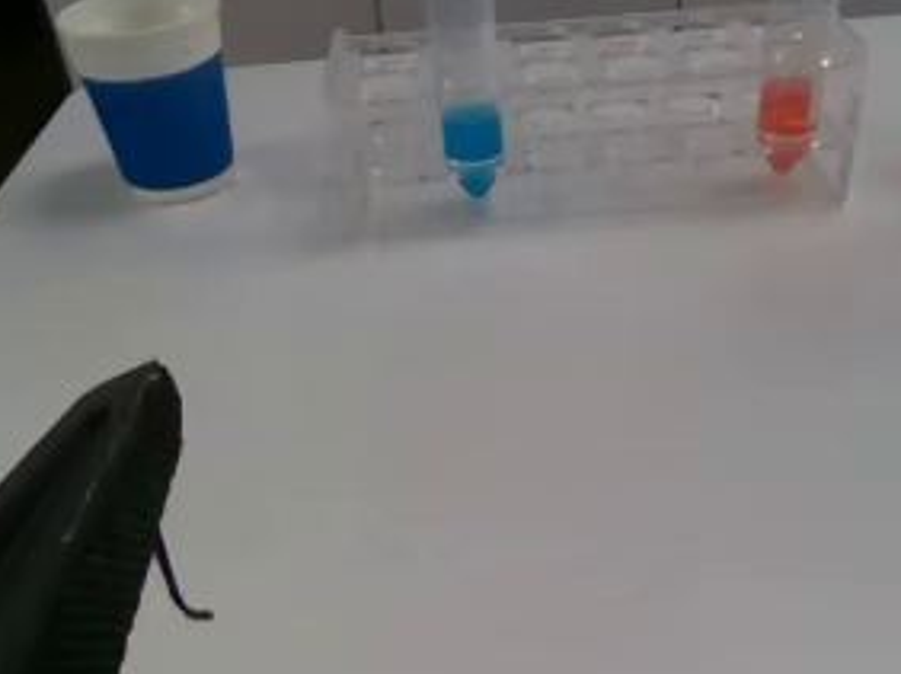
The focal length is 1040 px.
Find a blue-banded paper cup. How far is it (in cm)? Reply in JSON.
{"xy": [135, 30], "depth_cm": 51.4}
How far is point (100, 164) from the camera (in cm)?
57.5
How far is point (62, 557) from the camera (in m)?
0.085
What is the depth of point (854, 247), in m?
0.452
